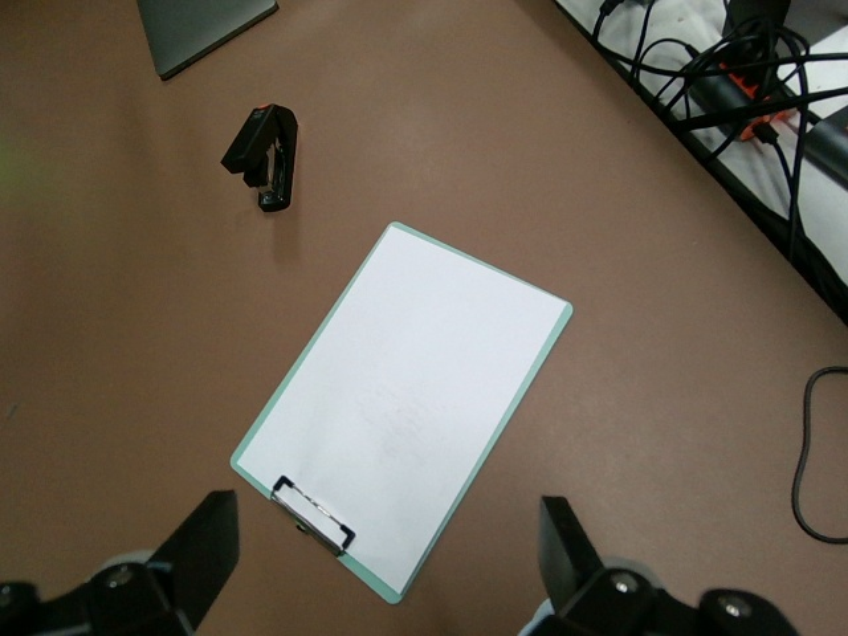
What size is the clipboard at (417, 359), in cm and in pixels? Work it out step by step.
Physical size: about 30.6 cm
Edges: (312, 534), (478, 260)
Apparent size = sqrt((478 - 312)^2 + (534 - 260)^2) = 320 px
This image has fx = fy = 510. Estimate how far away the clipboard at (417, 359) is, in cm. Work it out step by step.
Depth = focal length * physical size / apparent size = 510 * 30.6 / 320 = 48.8 cm
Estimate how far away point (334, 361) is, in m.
0.53
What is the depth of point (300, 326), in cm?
55.5
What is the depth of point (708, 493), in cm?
39.8
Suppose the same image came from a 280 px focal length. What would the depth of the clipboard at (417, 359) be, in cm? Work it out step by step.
Depth = focal length * physical size / apparent size = 280 * 30.6 / 320 = 26.8 cm
